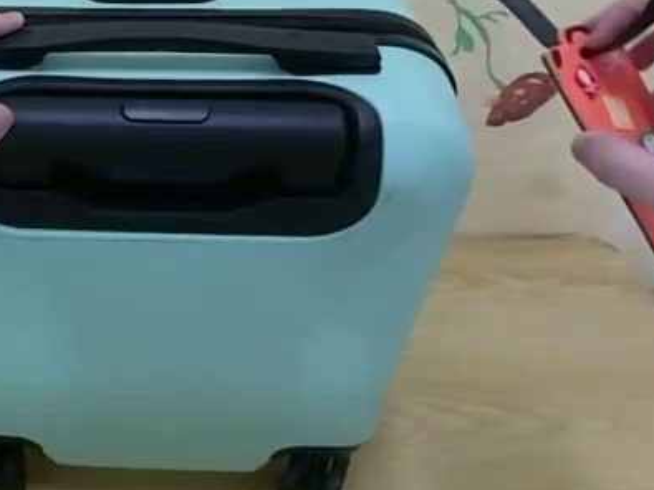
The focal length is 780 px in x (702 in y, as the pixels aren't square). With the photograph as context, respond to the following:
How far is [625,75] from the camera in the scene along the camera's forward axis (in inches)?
15.06

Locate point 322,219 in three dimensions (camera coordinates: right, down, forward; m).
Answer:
(-0.003, -0.014, 0.390)

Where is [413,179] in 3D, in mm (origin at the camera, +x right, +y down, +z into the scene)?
(39, -35, 391)

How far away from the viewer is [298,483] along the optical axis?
62.1 cm

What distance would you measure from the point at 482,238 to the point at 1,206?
0.661 meters

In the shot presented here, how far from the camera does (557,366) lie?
79.8 cm

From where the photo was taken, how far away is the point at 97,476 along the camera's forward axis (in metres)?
0.619

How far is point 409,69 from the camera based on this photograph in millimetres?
407

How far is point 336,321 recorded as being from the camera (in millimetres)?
466

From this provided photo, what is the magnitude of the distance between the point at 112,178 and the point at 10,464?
0.334m

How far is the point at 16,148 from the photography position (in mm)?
347

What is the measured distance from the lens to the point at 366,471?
0.694m

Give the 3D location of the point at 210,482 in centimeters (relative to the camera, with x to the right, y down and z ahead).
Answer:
(-9.2, 20.2, 63.9)

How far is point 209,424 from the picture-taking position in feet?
1.784
